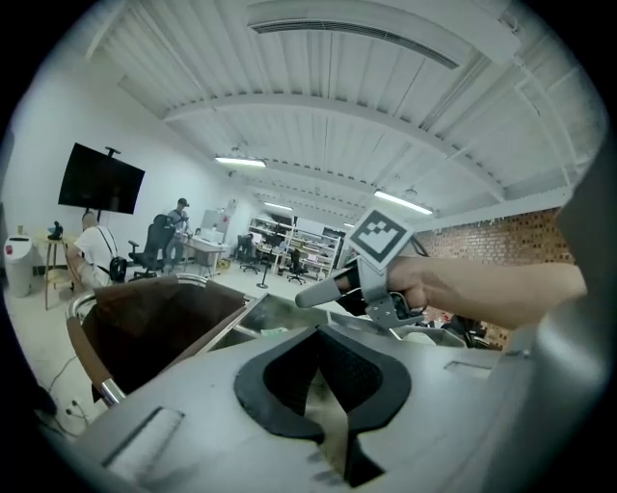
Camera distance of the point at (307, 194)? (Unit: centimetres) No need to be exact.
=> 391 cm, roughly.
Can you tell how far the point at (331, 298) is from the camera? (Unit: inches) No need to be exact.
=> 8 in.
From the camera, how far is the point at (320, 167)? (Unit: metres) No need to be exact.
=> Looks like 2.68 m.
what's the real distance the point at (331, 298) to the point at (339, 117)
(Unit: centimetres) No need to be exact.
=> 183 cm
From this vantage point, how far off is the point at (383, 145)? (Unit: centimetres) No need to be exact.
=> Roughly 163 cm.
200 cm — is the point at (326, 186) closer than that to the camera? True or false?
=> false
